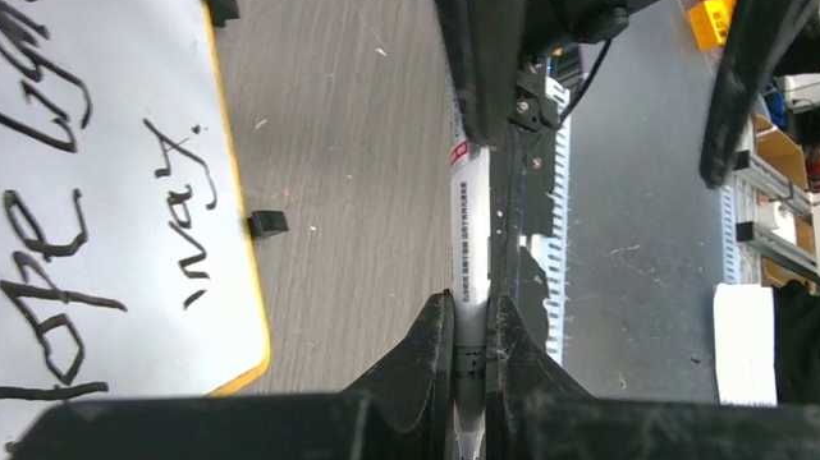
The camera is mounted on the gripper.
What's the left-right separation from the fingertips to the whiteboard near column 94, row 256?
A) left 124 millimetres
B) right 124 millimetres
A
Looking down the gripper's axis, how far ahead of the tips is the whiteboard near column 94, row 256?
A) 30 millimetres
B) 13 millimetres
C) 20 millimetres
A
